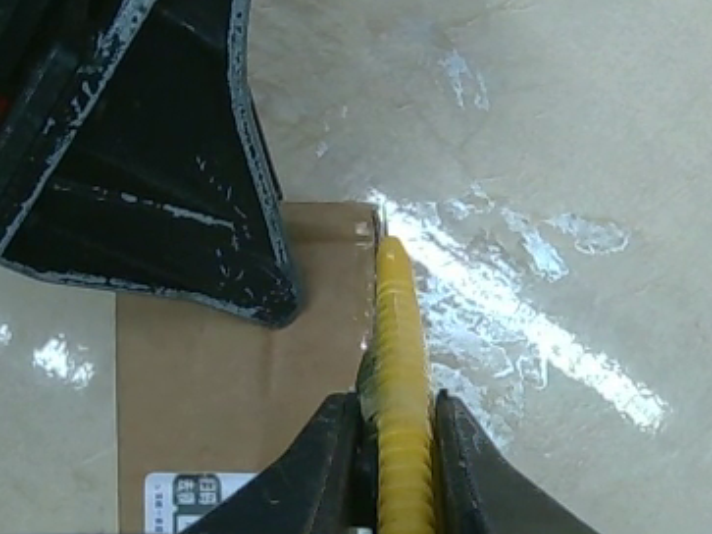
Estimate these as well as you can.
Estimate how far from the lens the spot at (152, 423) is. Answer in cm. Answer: 20.9 cm
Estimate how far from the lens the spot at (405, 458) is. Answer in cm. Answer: 11.6 cm
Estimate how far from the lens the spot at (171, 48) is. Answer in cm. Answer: 15.7 cm
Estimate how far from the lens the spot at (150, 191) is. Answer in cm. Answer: 17.5 cm
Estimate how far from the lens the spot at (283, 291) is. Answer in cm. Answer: 20.1 cm
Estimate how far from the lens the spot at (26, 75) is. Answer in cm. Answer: 15.9 cm
